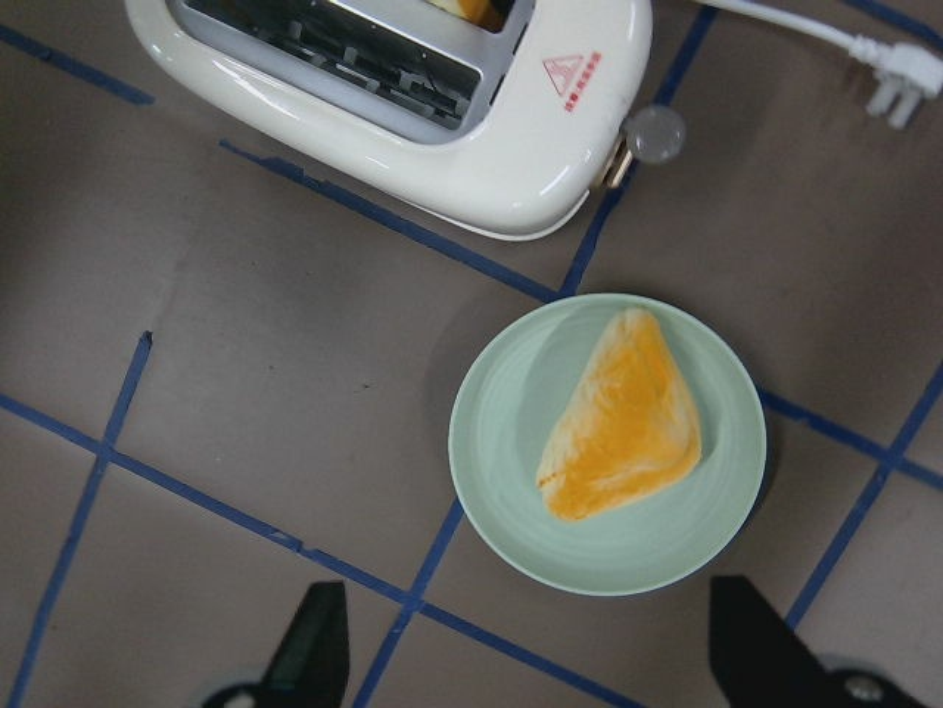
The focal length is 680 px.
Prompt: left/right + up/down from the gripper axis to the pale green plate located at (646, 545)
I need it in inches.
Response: Move 4.0 inches right and 3.8 inches down.

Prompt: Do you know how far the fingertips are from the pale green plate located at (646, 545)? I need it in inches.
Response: I'd put it at 12.7 inches.

